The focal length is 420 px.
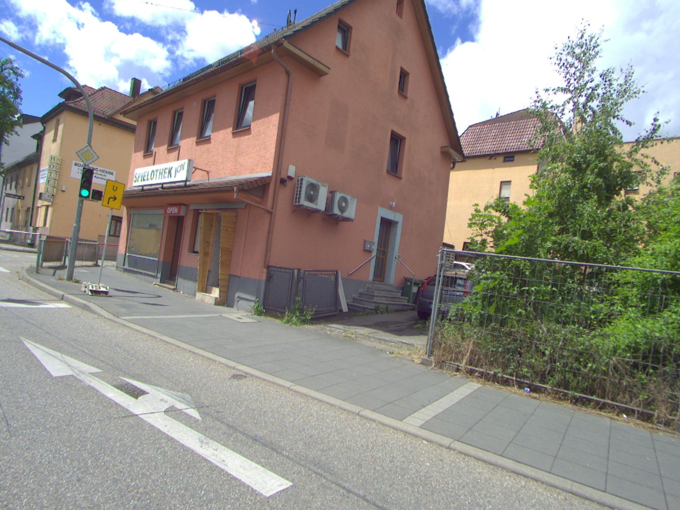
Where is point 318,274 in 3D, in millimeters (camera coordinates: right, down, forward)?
(-616, 549, 11961)

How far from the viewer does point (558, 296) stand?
7907mm

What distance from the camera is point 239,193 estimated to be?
10327 mm

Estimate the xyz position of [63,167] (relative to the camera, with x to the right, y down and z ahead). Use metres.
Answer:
(-16.78, -5.08, 25.28)

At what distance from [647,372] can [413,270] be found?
31.6ft

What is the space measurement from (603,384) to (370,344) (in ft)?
13.1

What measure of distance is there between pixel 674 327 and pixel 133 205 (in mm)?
16574

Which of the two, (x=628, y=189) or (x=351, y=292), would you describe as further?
(x=351, y=292)

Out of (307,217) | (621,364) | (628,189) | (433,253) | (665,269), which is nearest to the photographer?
(621,364)

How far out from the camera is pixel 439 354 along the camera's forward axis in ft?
23.2

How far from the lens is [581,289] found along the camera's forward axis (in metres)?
8.31

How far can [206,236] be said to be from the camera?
1215 cm

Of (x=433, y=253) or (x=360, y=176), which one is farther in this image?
(x=433, y=253)

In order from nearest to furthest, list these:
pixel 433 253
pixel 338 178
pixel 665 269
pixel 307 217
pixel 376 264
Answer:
pixel 665 269 < pixel 307 217 < pixel 338 178 < pixel 376 264 < pixel 433 253

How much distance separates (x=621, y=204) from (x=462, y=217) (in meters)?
27.2

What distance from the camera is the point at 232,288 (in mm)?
11256

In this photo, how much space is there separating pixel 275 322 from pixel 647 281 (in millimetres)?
6963

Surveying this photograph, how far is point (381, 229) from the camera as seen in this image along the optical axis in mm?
14172

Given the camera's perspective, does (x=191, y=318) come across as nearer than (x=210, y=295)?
Yes

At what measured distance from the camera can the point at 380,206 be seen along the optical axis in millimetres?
13873

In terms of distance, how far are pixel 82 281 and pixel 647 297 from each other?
45.1ft

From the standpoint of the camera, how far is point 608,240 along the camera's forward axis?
7892 mm

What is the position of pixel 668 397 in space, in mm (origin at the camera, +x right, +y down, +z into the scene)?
(4253, 1779, 5450)
